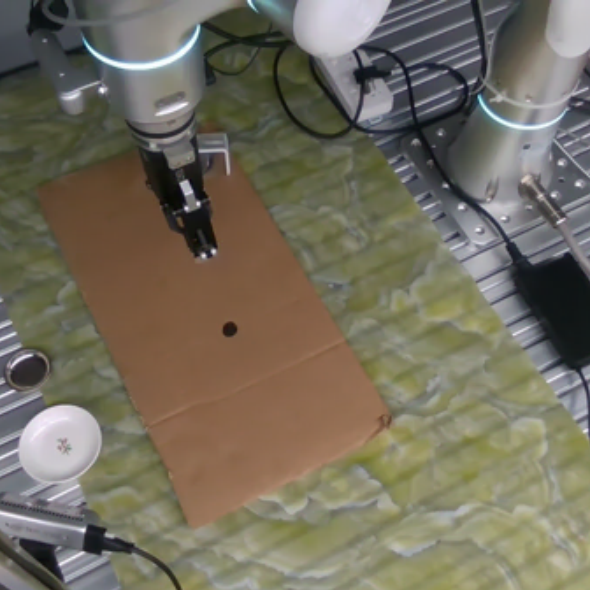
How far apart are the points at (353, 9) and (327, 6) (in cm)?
2.8
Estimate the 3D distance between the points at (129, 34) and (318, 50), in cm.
15.4
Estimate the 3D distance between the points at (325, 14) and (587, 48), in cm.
49.8
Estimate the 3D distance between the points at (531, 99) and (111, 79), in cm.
56.8
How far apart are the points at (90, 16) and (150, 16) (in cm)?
5.0
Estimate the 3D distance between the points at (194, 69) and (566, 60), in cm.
49.7
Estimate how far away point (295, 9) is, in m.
0.627
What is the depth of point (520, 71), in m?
1.013
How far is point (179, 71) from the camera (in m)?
0.715
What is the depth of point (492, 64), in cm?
105.1
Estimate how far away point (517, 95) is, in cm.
104.7
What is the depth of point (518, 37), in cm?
98.3
